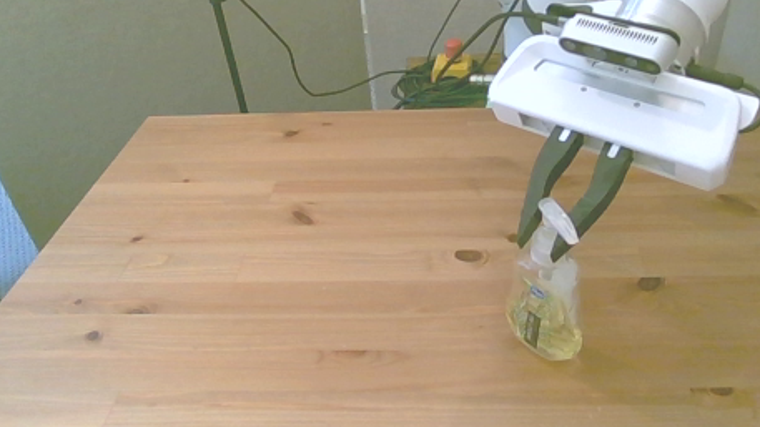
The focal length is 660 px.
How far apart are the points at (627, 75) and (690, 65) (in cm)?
5.0
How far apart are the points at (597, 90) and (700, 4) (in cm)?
10.9
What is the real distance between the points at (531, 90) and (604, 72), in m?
0.06
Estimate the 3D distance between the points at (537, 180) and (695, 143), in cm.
11.7
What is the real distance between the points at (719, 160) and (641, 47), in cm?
10.9
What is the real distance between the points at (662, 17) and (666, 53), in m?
0.03
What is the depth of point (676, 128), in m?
0.48
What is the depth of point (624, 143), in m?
0.49
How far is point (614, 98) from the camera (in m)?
0.51
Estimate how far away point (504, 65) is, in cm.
55.9
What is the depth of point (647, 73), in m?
0.51
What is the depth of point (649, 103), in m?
0.50
